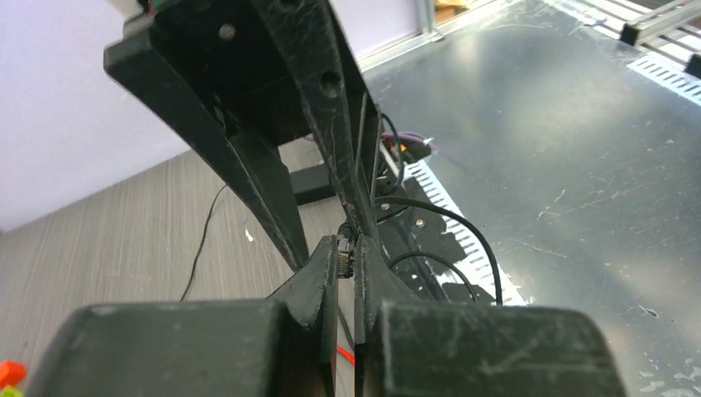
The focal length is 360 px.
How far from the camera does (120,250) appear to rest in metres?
0.599

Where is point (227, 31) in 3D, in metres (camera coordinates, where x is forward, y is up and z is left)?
(0.135, 0.065, 0.047)

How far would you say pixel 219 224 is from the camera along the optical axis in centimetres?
57.1

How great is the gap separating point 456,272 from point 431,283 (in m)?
0.032

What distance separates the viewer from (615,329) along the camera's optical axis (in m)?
0.334

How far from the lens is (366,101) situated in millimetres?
183

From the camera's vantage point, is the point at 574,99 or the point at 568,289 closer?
the point at 568,289

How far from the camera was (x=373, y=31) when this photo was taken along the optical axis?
2.349ft

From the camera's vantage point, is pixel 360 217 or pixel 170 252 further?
pixel 170 252

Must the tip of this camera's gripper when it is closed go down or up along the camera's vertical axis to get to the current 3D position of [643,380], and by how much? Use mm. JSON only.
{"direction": "down", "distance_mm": 138}

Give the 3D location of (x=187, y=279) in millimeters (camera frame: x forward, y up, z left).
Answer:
(520, -115, 238)

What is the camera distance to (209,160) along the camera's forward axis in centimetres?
15.2

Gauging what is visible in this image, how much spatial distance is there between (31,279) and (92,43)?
0.417 metres

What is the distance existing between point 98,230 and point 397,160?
1.819ft

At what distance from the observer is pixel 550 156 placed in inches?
18.59

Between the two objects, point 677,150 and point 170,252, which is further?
point 170,252

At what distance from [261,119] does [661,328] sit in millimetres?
393

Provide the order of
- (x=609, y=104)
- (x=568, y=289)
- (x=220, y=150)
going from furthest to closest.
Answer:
(x=609, y=104), (x=568, y=289), (x=220, y=150)

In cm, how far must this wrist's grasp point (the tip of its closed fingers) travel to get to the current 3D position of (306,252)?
3.8

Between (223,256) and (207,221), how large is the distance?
87 millimetres

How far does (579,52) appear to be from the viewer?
1.900 ft

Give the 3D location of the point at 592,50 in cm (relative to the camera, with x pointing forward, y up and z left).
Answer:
(57.4, 24.6, -39.4)

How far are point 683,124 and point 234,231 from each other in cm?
62.6

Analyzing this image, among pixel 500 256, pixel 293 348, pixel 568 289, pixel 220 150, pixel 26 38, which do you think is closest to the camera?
pixel 293 348

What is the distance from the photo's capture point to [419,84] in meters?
0.644

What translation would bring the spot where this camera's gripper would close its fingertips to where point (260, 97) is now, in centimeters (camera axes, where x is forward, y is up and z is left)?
(1.9, 6.7, 4.0)

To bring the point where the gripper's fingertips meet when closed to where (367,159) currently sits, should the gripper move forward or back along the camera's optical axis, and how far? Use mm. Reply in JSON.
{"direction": "forward", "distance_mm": 38}
